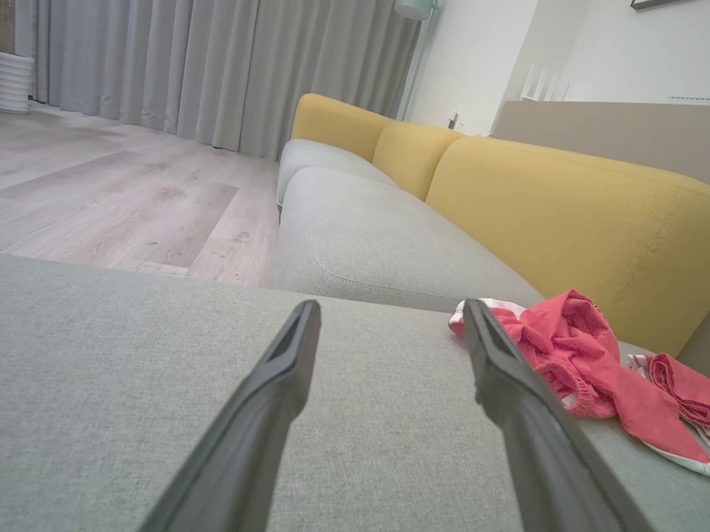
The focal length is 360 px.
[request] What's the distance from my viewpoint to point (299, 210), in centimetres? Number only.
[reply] 97.5
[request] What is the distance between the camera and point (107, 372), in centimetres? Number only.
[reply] 23.4
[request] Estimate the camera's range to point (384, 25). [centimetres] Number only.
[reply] 324.2
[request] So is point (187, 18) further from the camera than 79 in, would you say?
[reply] Yes
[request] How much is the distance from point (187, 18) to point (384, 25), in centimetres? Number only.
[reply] 161.5
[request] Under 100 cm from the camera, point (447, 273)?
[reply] Yes
